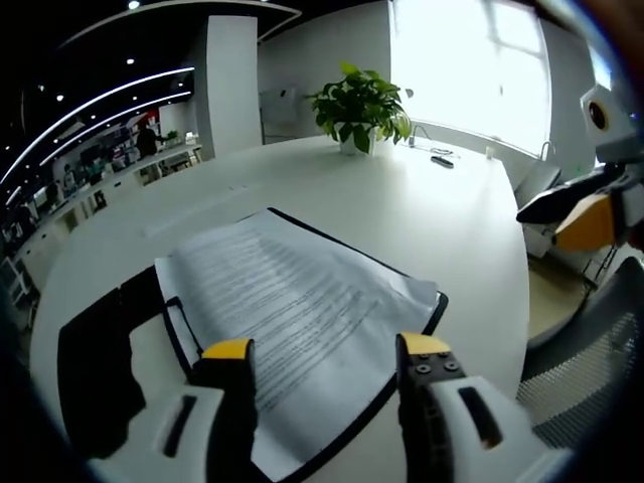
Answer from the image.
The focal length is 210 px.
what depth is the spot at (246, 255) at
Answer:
Approximately 0.249 meters.
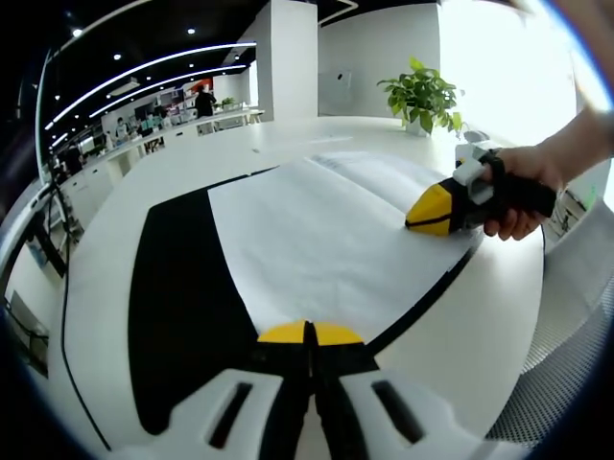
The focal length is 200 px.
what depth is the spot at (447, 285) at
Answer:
Approximately 0.140 meters.
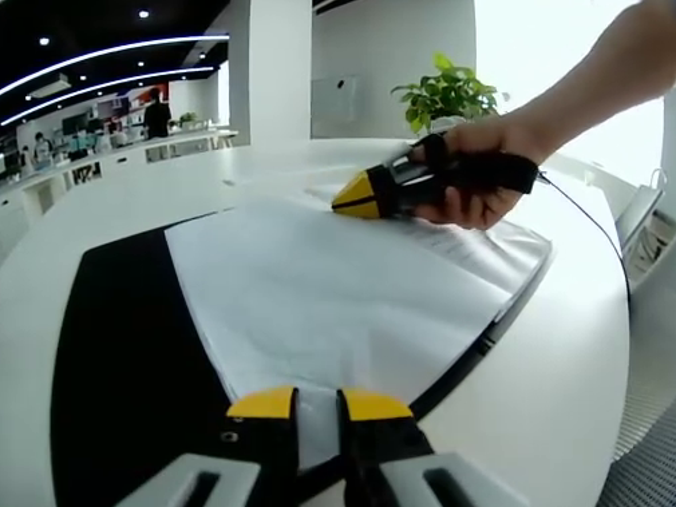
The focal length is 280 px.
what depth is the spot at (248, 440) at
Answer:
Approximately 0.066 meters.
